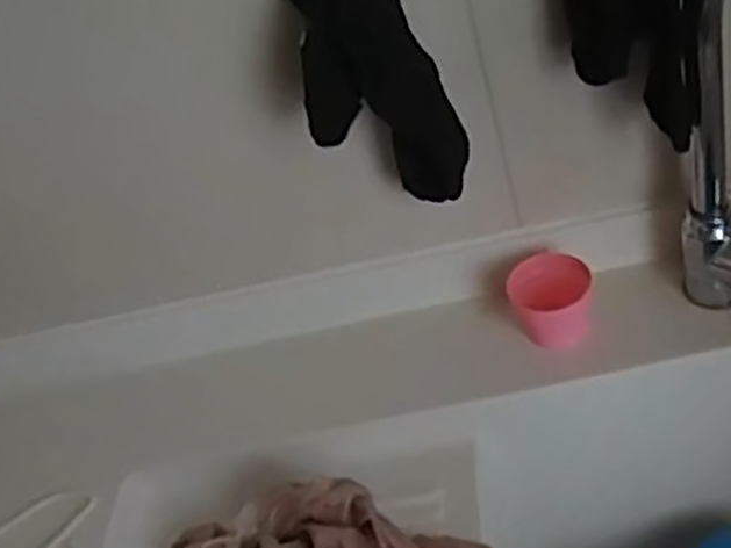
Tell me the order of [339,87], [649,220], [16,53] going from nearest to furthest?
[339,87], [649,220], [16,53]

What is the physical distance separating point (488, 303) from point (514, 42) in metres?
0.217

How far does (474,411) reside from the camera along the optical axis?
614mm

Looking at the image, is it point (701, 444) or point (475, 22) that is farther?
point (701, 444)

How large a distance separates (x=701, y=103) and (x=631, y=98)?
5.9cm

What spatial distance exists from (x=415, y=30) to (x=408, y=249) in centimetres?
17.9

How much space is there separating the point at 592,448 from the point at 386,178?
250mm

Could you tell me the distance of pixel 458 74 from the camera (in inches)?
21.60

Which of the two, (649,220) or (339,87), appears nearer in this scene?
(339,87)

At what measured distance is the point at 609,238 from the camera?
24.84 inches

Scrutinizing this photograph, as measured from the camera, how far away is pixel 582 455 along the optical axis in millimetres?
637

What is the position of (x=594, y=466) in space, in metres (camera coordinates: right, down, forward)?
(0.171, 0.143, 0.641)

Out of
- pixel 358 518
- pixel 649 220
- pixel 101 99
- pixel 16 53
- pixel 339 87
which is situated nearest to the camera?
pixel 339 87

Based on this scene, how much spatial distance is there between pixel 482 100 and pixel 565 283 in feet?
0.477

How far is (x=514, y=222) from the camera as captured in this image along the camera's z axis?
63.8cm

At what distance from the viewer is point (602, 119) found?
57.0 cm

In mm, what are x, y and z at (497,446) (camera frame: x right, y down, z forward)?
(95, 122, 619)

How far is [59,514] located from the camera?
0.643 meters

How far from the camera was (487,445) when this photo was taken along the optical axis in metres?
0.617

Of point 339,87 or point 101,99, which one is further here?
point 101,99

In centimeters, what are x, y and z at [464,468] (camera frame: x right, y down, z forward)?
(6.9, 13.4, 60.5)

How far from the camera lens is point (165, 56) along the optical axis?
106.1 cm

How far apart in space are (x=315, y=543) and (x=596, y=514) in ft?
0.778
